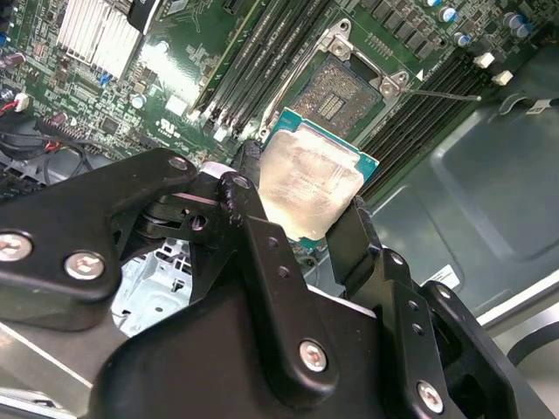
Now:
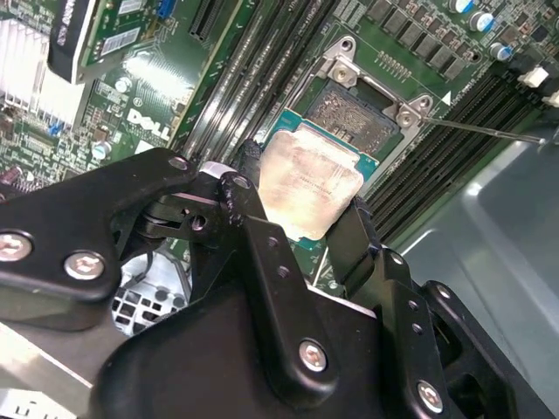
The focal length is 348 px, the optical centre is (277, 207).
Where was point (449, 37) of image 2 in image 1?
[422, 25]
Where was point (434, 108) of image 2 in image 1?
[410, 82]
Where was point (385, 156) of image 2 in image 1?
[370, 121]
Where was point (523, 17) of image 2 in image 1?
[478, 13]
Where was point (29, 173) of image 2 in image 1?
[73, 118]
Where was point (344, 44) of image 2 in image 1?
[342, 26]
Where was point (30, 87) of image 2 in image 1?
[88, 44]
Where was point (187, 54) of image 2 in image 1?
[218, 25]
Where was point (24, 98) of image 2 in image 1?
[82, 52]
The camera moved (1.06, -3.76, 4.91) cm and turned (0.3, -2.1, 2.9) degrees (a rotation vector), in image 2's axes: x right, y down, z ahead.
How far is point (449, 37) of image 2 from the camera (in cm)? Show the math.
Same point in image 1: (422, 25)
Lens distortion: small
Without the rotation = (422, 25) rotated by (-0.3, 2.1, -2.9) degrees = (427, 17)
Parallax in x = 427 - 449 = -22 px
Pixels from centre = 427 - 277 = 150 px
Depth = (focal length · move right - pixels from centre · move ahead) / parallax = (348 · 1.06 - 150 · 4.91) / (-22) = (368.88 - 736.5) / (-22) = -367.62 / (-22) = 16.7 cm
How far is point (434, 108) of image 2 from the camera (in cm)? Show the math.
Same point in image 1: (410, 82)
Lens distortion: small
Without the rotation = (410, 82) rotated by (-0.3, 2.1, -2.9) degrees = (418, 75)
Parallax in y = 75 - 108 = -33 px
Pixels from centre = 75 - 207 = -132 px
Depth = (focal length · move down - pixels from centre · move ahead) / parallax = (348 · (-3.76) - (-132) · 4.91) / (-33) = (-1308.48 - (-648.12)) / (-33) = -660.36 / (-33) = 20.0 cm
